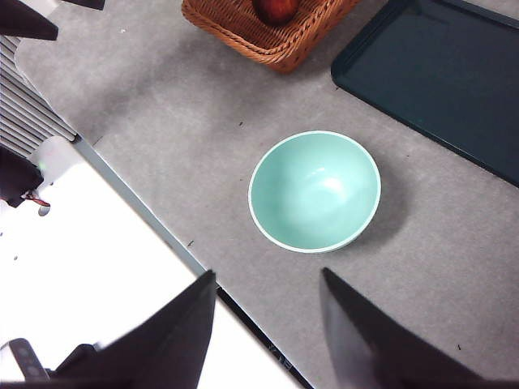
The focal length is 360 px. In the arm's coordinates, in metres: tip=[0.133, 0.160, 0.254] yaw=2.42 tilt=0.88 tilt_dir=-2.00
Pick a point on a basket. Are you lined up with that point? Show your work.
Basket: pixel (268, 36)
Spot straight below the gripper: (352, 341)
Offset right in the picture: about -0.071 m
Offset up in the picture: about 0.374 m
Picture right, in the arm's axes = (cos(yaw), sin(yaw)) = (cos(2.42), sin(2.42)) = (-0.751, 0.661)
Picture up, in the arm's axes = (-sin(yaw), cos(yaw)) = (-0.661, -0.751)
Move = offset right * picture right + offset up * picture up = -0.071 * (-0.751, 0.661) + 0.374 * (-0.661, -0.751) = (-0.194, -0.328) m
New position = tip + move = (0.133, 0.160) + (-0.194, -0.328) = (-0.061, -0.168) m
Distance to move = sqrt((-0.194)^2 + (-0.328)^2) = 0.381 m
Lined up (within 0.02 m)? 0.381 >= 0.02, so no
